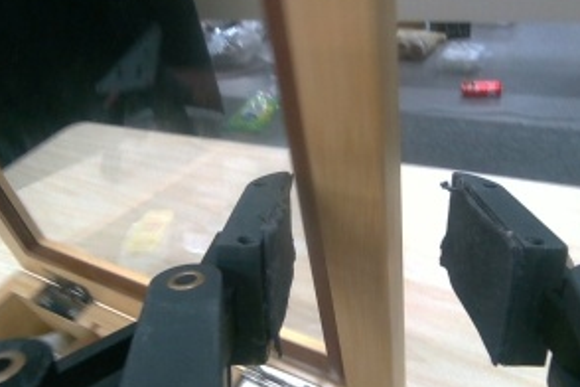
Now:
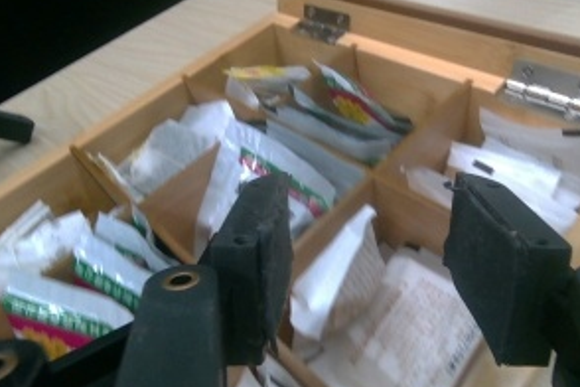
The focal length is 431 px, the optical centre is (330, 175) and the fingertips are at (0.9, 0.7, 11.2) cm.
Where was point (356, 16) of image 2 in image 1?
[93, 290]
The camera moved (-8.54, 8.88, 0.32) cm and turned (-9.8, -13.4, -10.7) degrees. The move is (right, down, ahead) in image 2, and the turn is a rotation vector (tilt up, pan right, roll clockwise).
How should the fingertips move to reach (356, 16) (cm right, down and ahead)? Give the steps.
In image 1: (93, 290)
Lens distortion: small
Without the rotation = (93, 290) rotated by (9.8, 13.4, 10.7) degrees = (206, 175)
Disparity in y = 175 − 16 = 159 px
Pixels from centre = 175 − 175 = 0 px
Depth = (focal length × move down − pixels from centre × move ahead) ÷ disparity = (431 × 8.88 − 0 × 0.32) ÷ 159 = (3827.28 − 0) ÷ 159 = 3827.28 ÷ 159 = 24.1 cm
Right of the camera = (x − centre x) × depth ÷ focal length = (356 − 330) × 24.1 ÷ 431 = 1.5 cm
Down from the camera = (y − centre y) × depth ÷ focal length = (16 − 175) × 24.1 ÷ 431 = -8.9 cm
Offset = (right, down, depth) − fingertips = (1.5, -8.9, 24.1) − (0.9, 0.7, 11.2) = (0.6, -9.6, 12.9) cm
Between the fingers? no
